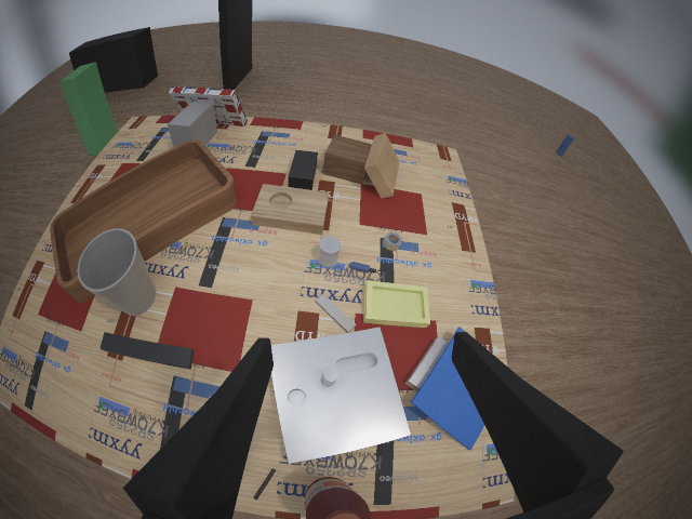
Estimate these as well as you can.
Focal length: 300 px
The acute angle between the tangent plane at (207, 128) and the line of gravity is 0 deg.
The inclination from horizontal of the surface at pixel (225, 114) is 65 deg.
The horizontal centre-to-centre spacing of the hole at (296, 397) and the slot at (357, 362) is 8.3 cm.
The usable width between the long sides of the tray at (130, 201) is 15.8 cm.
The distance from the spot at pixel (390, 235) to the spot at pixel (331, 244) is 10.8 cm.
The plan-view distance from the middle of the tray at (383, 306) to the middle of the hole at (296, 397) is 18.6 cm.
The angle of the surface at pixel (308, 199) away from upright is 90 deg.
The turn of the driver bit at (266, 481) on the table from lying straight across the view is 62 deg.
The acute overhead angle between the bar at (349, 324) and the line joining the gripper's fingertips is 45 deg.
